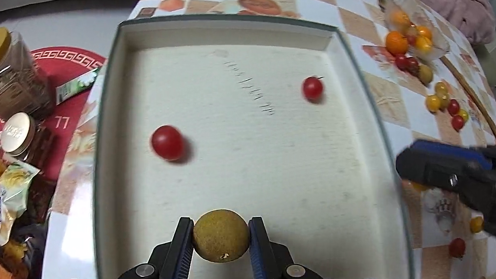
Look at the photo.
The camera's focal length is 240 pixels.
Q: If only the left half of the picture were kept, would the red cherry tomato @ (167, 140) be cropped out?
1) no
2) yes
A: 1)
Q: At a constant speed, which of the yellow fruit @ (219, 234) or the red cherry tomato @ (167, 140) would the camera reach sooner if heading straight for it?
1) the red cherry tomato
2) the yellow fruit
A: 2)
